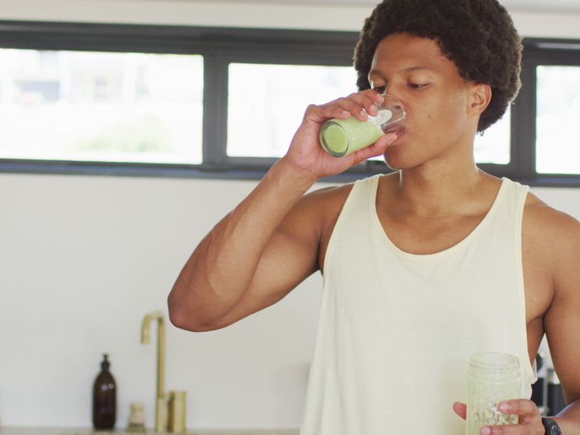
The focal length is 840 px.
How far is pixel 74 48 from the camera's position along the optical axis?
2.87m

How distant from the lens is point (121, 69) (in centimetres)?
290

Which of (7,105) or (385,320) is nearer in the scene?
(385,320)

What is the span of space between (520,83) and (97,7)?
1749mm

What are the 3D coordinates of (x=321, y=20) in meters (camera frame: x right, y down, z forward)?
(0.11, -0.66, 2.81)

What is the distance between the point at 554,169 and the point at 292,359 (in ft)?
3.75

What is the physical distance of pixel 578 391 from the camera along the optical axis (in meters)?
1.21

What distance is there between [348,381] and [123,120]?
1892 millimetres

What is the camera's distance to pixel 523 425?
969 millimetres

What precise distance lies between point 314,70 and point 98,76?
742 millimetres

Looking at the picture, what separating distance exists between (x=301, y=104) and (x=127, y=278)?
840 millimetres

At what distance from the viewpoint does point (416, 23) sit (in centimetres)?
125

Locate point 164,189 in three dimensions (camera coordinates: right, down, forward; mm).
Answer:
(-416, -92, 2788)

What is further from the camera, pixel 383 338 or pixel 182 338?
pixel 182 338

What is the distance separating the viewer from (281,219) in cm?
121

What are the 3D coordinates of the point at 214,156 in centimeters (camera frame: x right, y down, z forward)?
(-26, -21, 287)

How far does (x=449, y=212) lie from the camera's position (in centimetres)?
129

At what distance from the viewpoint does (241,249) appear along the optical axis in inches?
47.7

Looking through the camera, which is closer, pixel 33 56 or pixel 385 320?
pixel 385 320

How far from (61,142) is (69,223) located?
30cm

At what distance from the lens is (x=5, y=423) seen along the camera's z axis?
276cm
